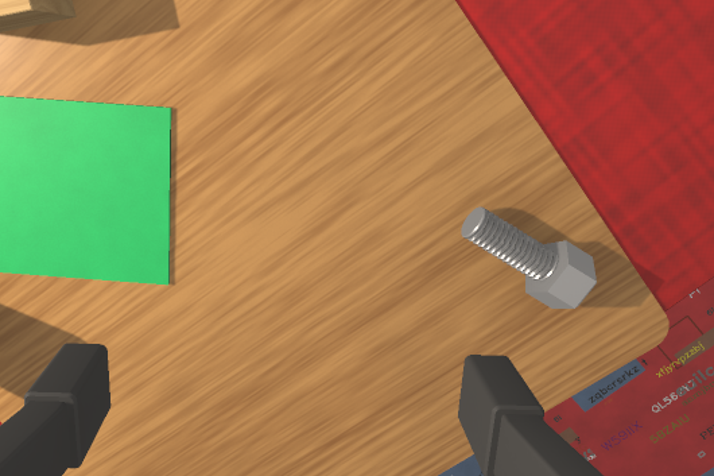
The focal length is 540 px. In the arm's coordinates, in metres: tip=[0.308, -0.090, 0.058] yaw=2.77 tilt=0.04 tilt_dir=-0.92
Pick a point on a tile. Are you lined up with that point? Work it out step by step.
Tile: at (80, 188)
Where the gripper would land: (300, 211)
Offset right in the image ≈ -0.101 m
Offset up in the image ≈ 0.009 m
Image right, in the arm's axes = (cos(yaw), sin(yaw)) = (cos(2.77), sin(2.77)) = (-0.932, 0.363)
Image up, in the arm's axes = (-sin(yaw), cos(yaw)) = (-0.363, -0.932)
Move = offset right × image right + offset up × image up = -0.101 × (-0.932, 0.363) + 0.009 × (-0.363, -0.932) = (0.091, -0.045) m
Goal = tip + move = (0.308, -0.090) + (0.091, -0.045) = (0.399, -0.135) m
Distance to move = √(0.091² + (-0.045)²) = 0.102 m
Lined up (within 0.02 m)? 0.102 ≥ 0.02, so no
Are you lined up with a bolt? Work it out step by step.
Bolt: at (544, 267)
Where the gripper would land: (300, 211)
Offset right in the image ≈ 0.106 m
Offset up in the image ≈ -0.016 m
Image right, in the arm's axes = (cos(yaw), sin(yaw)) = (cos(2.77), sin(2.77)) = (-0.932, 0.363)
Image up, in the arm's axes = (-sin(yaw), cos(yaw)) = (-0.363, -0.932)
Move = offset right × image right + offset up × image up = 0.106 × (-0.932, 0.363) + (-0.016) × (-0.363, -0.932) = (-0.093, 0.053) m
Goal = tip + move = (0.308, -0.090) + (-0.093, 0.053) = (0.215, -0.037) m
Distance to move = √((-0.093)² + 0.053²) = 0.107 m
Lined up (within 0.02 m)? 0.107 ≥ 0.02, so no
